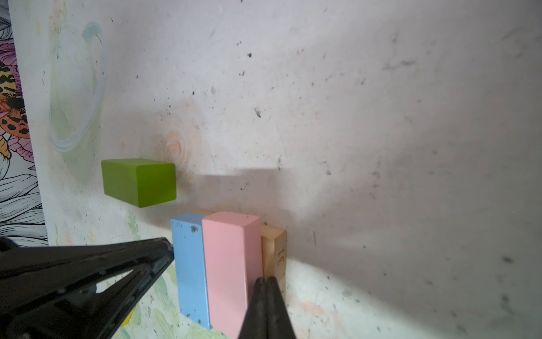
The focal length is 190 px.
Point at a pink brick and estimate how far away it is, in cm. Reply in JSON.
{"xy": [232, 232], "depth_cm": 9.1}
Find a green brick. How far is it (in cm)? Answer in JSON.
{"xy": [138, 180], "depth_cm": 13.4}
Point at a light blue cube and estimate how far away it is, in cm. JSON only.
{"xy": [190, 278], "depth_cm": 11.3}
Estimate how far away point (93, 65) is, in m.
0.216
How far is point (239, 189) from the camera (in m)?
0.124
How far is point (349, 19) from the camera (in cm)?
8.1
